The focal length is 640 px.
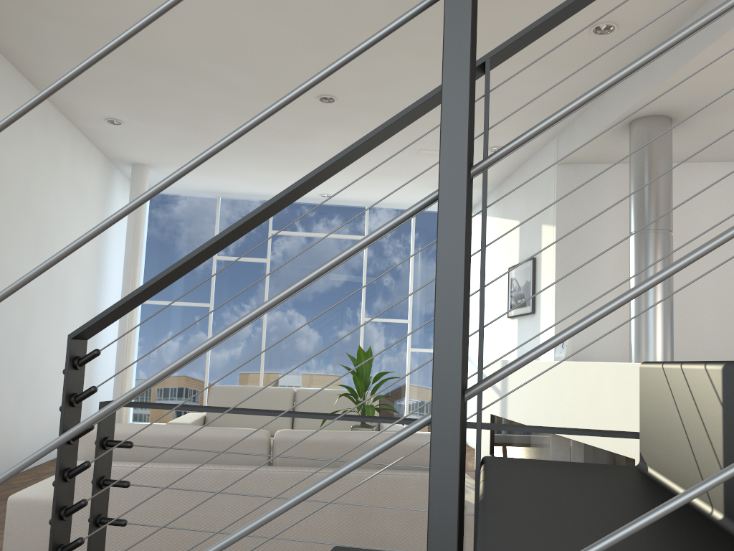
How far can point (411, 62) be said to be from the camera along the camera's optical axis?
3.42m

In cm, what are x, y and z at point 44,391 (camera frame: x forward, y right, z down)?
(434, -220, 68)

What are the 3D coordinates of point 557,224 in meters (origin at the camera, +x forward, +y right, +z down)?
(4.34, 1.30, -0.46)

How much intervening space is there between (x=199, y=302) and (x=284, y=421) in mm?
2305

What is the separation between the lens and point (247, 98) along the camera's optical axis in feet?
13.1

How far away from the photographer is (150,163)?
5479 millimetres

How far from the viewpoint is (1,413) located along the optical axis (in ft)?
12.3

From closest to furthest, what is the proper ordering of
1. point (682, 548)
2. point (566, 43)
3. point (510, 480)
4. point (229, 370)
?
point (682, 548) → point (510, 480) → point (566, 43) → point (229, 370)

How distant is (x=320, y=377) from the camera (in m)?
6.53

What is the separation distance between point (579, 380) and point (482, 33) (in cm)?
176

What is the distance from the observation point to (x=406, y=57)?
3.36 meters

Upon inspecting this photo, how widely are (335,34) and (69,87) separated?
1858 millimetres

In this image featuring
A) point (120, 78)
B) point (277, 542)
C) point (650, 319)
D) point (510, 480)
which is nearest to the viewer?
point (510, 480)

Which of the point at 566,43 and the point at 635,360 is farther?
the point at 635,360

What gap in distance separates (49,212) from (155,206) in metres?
2.29

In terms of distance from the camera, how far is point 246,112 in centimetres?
422

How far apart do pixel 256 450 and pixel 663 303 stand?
2.35 m

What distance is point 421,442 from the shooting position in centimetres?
213

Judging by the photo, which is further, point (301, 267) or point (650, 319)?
point (301, 267)

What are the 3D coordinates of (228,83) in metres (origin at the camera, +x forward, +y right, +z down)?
(3.78, -0.83, -1.24)

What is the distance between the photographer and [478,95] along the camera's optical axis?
3.81 m

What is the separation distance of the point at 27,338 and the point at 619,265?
153 inches

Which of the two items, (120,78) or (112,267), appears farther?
(112,267)
